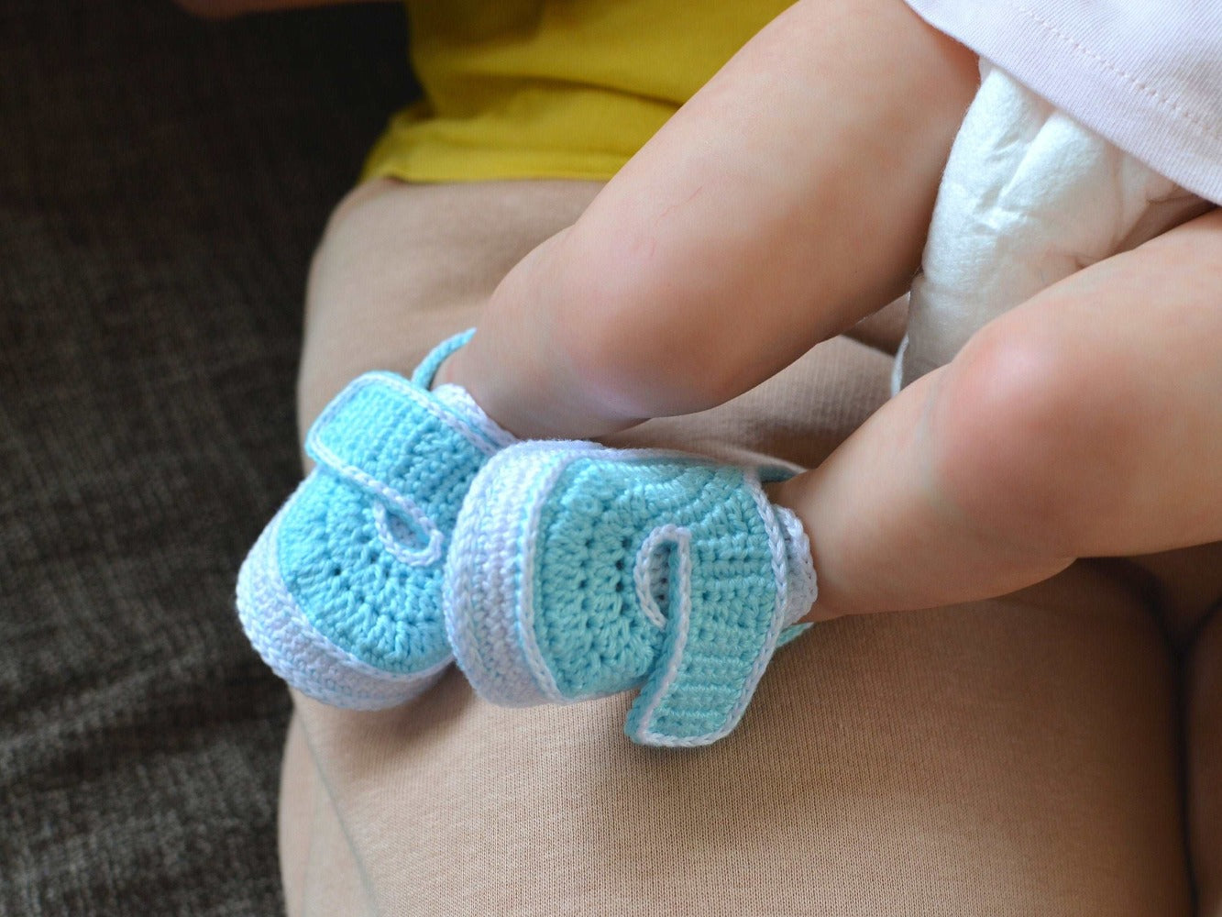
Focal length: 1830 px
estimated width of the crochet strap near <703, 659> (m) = 0.021
